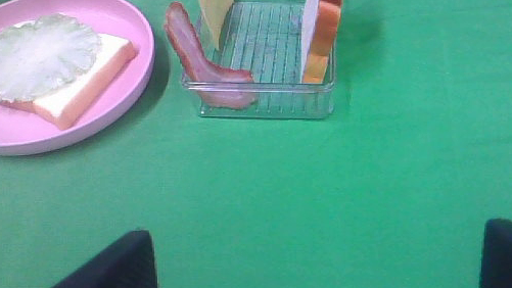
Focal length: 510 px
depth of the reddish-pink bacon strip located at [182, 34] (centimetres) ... 43.4
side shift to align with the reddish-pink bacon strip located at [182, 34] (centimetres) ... left: 10.3
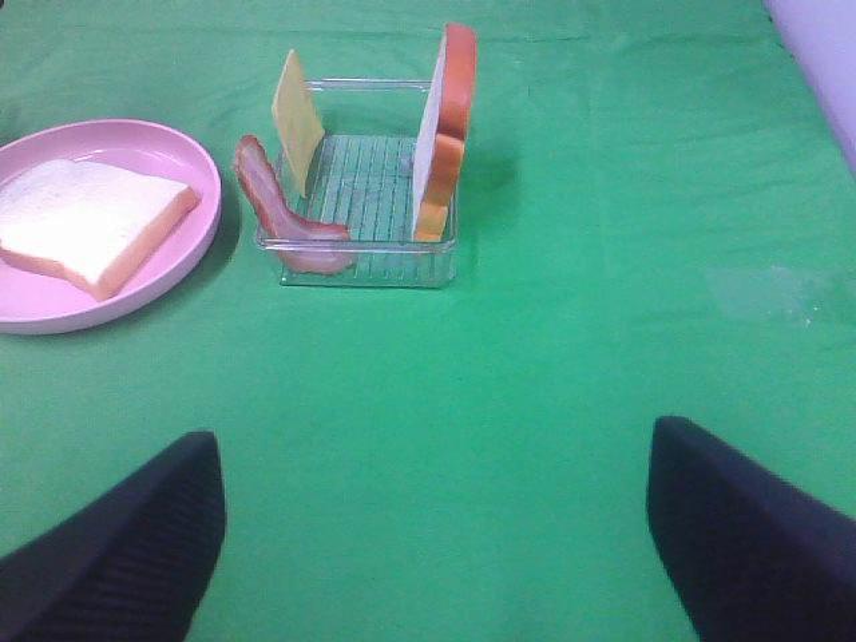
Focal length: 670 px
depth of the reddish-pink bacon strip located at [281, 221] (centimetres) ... 44.8
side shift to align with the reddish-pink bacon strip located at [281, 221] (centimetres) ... left: 9.1
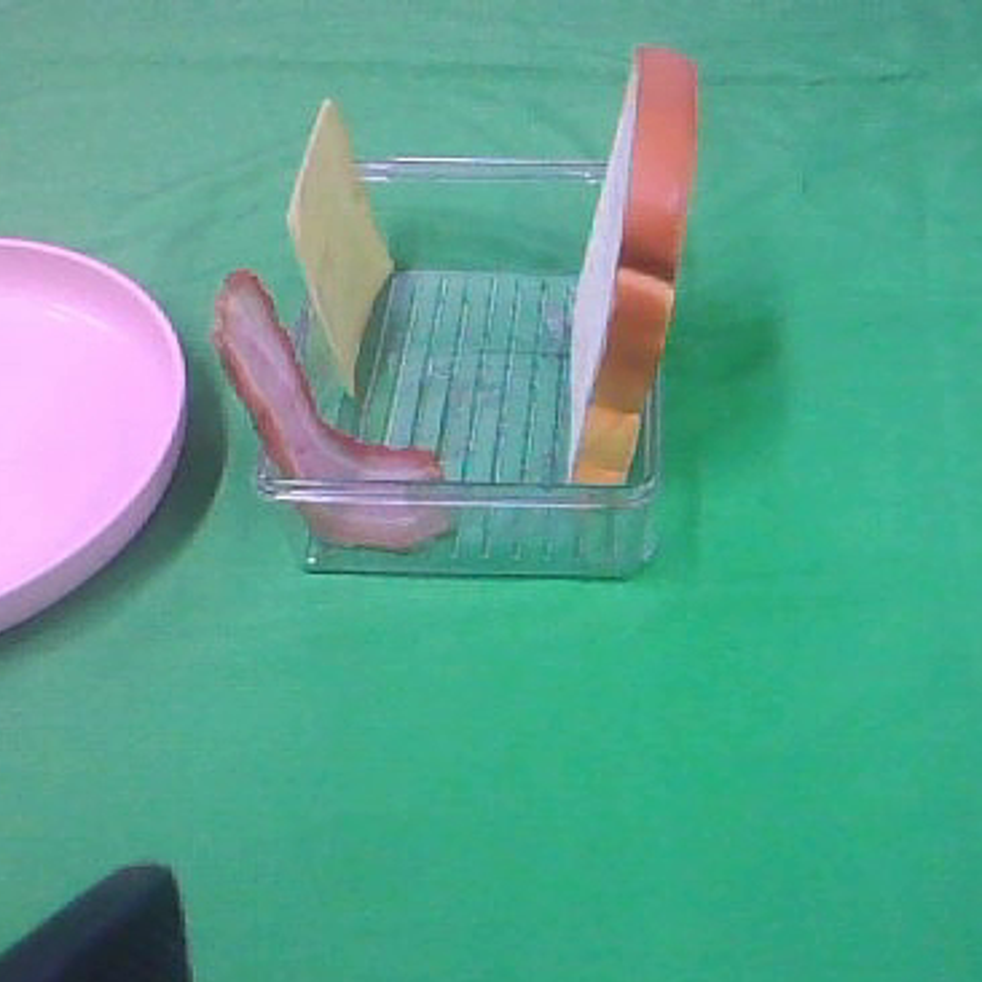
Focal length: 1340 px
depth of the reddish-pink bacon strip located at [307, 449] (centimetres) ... 44.7
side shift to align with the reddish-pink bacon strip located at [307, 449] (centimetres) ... left: 9.1
